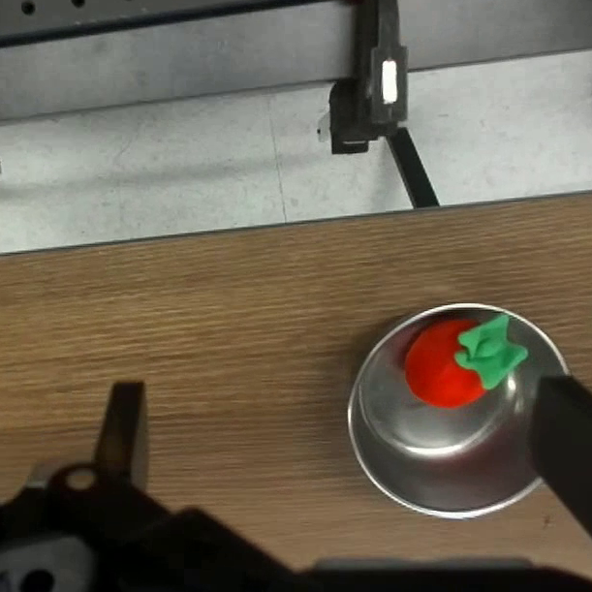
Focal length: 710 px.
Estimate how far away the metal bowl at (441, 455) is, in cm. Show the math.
Physical size ≈ 12.4 cm
Edge pixels: (425, 512), (479, 304)
Size in pixels = √((479 - 425)² + (512 - 304)²) = 215 px
Distance from the camera = focal length × physical size / size in pixels = 710 × 12.4 / 215 = 40.9 cm
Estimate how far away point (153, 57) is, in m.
0.368
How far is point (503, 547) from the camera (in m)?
0.451
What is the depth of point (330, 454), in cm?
44.5
